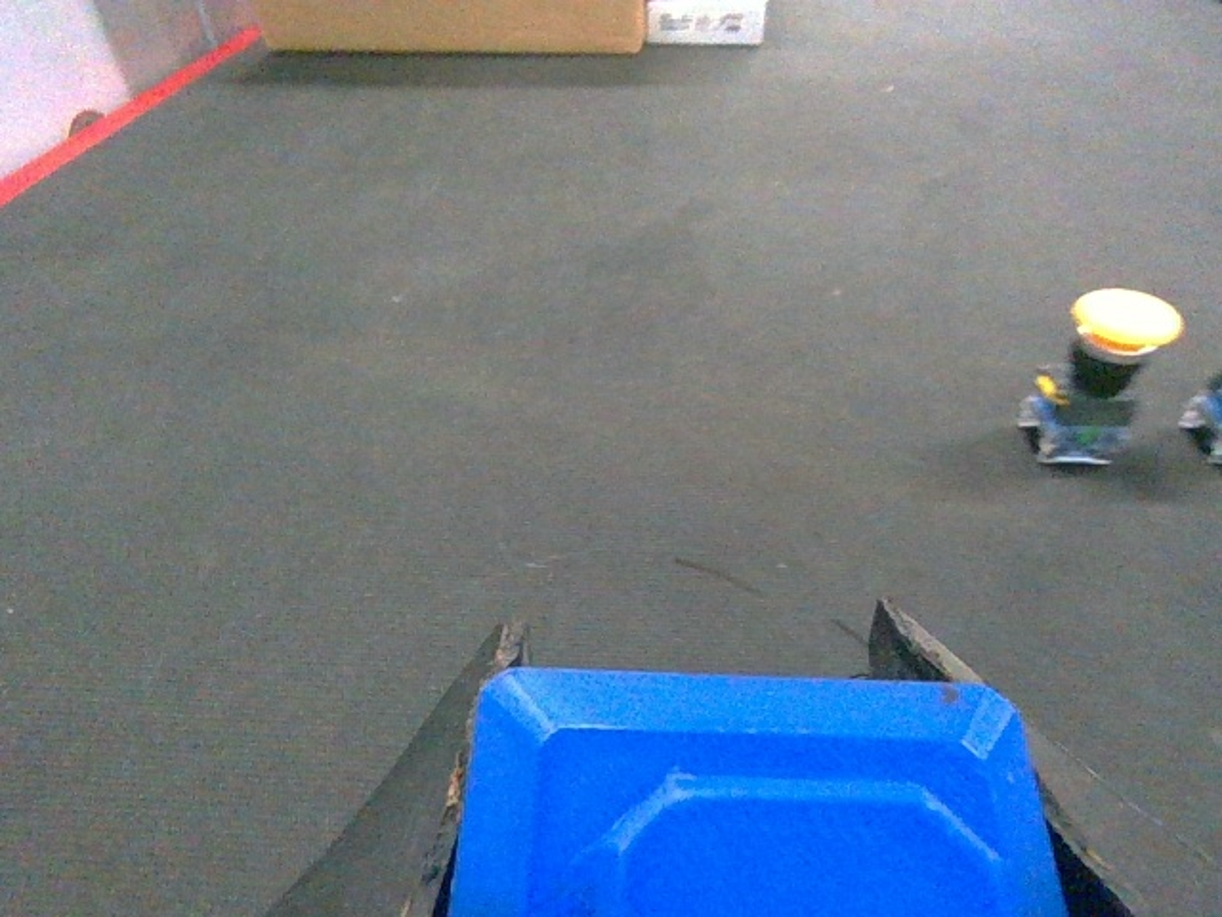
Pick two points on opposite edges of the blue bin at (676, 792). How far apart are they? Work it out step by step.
True span ≈ 4.9 cm
Opposite edges: (466, 792), (1035, 792)
Span in the image = 1035 − 466 = 569 px
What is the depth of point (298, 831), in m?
0.25
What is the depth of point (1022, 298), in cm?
48.8
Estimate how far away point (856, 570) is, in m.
0.33
